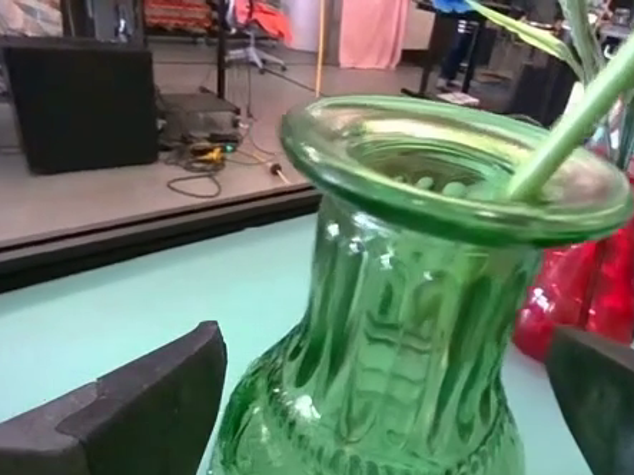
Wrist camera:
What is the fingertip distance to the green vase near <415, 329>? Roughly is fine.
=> About 0.04 meters.
